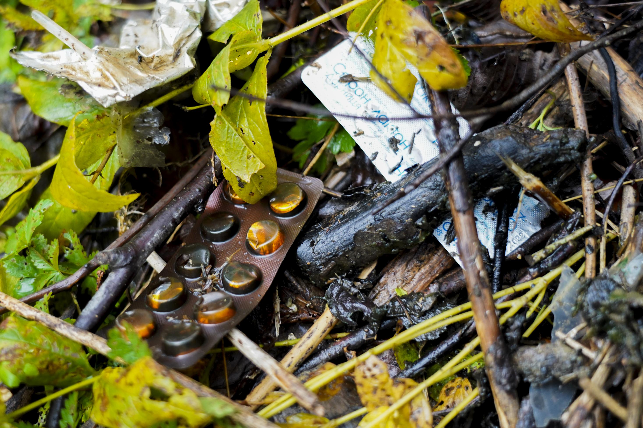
the surface at 485,227 depth value (centimeters):
20.2
the discarded medicine packaging located at 219,269 depth (from camera) (centimeters):
20.6
camera depth of the surface at 628,212 (centimeters):
18.5
sensor-to-wet fallen leaf located at 247,140 distance (centimeters):
19.9
the white blister pack located at 400,135 depth from viewpoint (centimeters):
21.9
range the wet fallen leaf located at 247,140 to the amber pill in blister located at 214,308 (centimeters):
6.1
the amber pill in blister located at 214,308 range from camera (centimeters):
19.0
distance the rotting wood piece located at 427,199 to the discarded medicine packaging located at 219,269 (centimeters):
8.1
